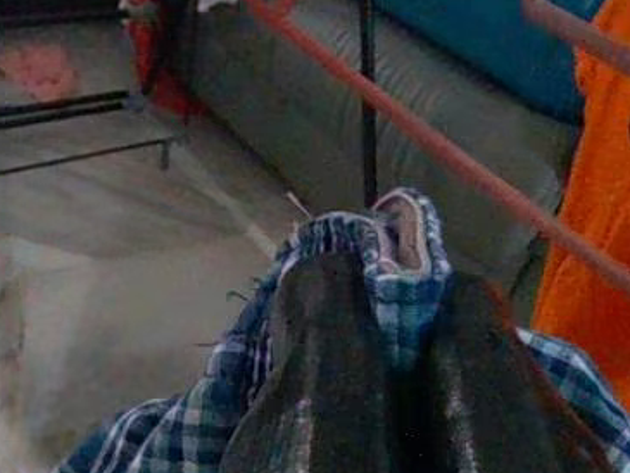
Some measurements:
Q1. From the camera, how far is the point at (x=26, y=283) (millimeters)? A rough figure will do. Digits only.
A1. 1037

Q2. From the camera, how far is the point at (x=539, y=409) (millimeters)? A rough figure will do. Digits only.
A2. 64

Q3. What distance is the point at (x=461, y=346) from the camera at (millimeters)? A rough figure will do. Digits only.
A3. 72

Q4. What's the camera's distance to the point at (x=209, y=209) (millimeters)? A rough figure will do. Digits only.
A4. 1247

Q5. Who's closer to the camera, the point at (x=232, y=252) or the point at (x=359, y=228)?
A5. point at (x=359, y=228)

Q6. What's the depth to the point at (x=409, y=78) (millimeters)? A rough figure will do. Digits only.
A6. 948

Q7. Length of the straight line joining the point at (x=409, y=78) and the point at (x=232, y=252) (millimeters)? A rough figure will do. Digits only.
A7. 422

